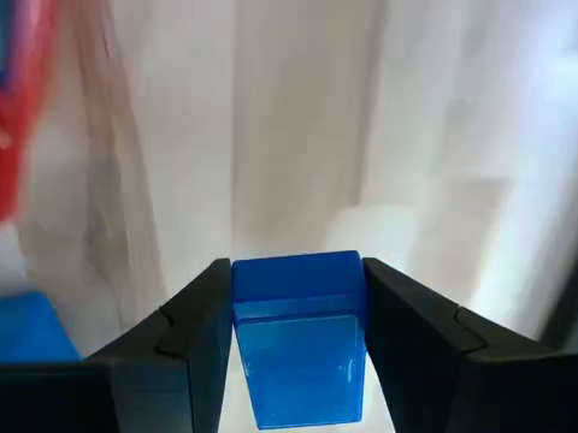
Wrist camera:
When you look at this photo, can you tell me which of the two, the point at (477, 98) or the point at (564, 223), is positioned farther away from the camera that took it?
A) the point at (564, 223)
B) the point at (477, 98)
A)
What's the camera's distance to the point at (351, 405)?
A) 16 cm
B) 11 cm
C) 24 cm
D) 34 cm
B)
Tell me how far into the scene the point at (125, 164) sits, measured from the camera.
A) 31 cm
B) 15 cm
B)
What is the true 3D distance from the point at (564, 223) to the point at (82, 250)?
A) 14 cm
B) 24 cm
B)
Which has the larger distance to the camera, the point at (82, 250) or the point at (367, 247)?
A) the point at (82, 250)
B) the point at (367, 247)
B)
